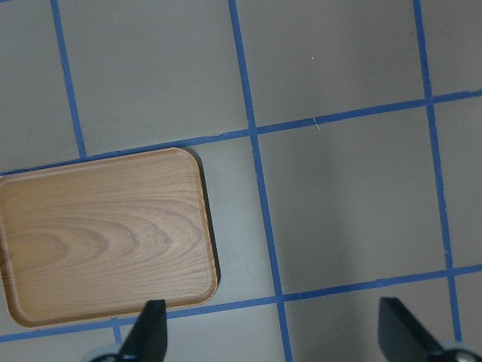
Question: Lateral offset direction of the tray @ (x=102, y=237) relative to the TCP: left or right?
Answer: left

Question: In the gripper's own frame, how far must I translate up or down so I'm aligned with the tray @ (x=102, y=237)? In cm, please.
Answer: 5.9 cm down

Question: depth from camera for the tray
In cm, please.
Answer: approximately 50.1 cm

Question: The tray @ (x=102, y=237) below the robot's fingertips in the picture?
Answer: no

